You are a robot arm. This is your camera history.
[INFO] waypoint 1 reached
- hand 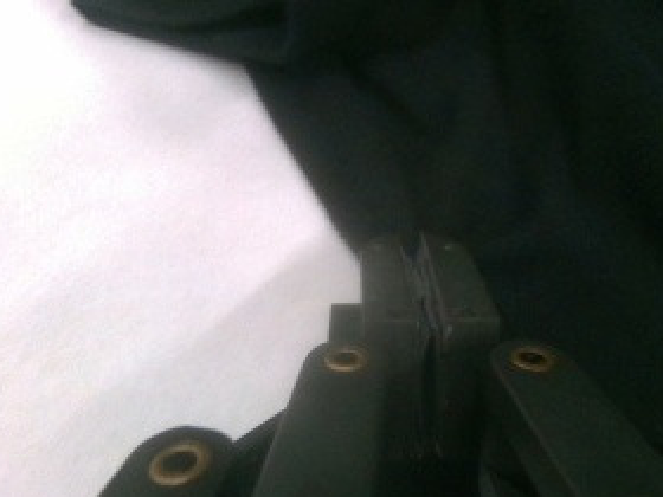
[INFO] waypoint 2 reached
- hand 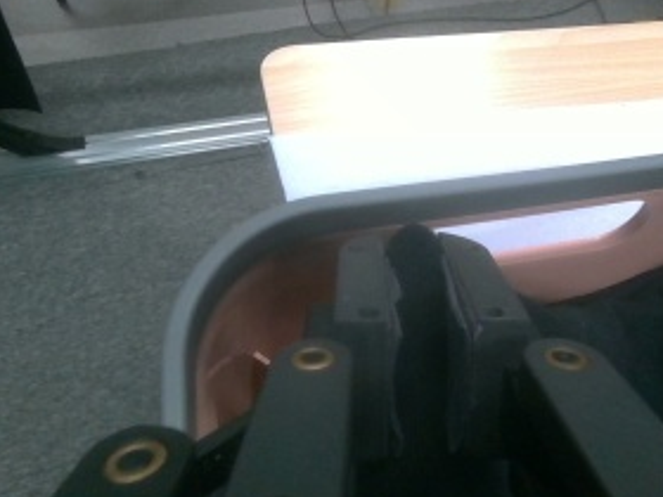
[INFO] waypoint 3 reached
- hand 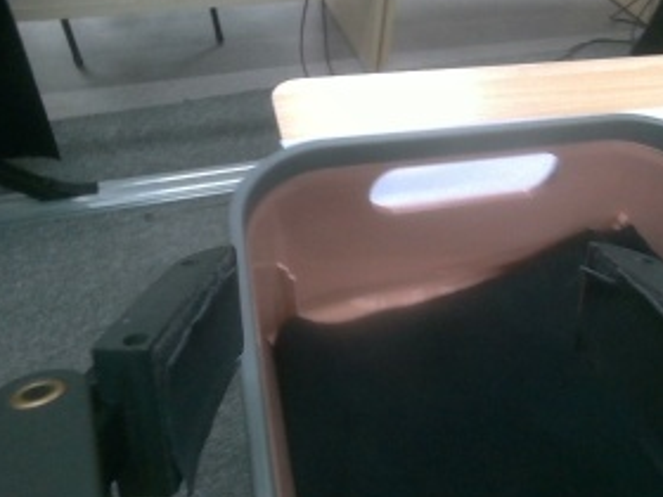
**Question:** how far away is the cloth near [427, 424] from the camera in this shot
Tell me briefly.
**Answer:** Close to 0.190 meters.

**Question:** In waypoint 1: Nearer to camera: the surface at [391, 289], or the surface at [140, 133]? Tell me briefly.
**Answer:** Should be the surface at [391, 289].

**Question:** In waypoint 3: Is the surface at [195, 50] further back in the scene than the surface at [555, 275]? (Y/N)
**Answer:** Y

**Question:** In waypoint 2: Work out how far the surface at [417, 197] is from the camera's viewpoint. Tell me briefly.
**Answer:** Roughly 0.118 meters from the viewpoint.

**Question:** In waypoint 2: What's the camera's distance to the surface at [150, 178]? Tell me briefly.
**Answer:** Somewhere near 1.094 meters.

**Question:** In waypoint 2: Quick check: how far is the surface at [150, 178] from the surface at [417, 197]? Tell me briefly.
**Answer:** That's roughly 1.062 meters.

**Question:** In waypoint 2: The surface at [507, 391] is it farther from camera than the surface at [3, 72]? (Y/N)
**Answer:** N

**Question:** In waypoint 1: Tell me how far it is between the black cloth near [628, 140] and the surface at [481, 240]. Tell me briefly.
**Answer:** Approximately 0.052 meters.

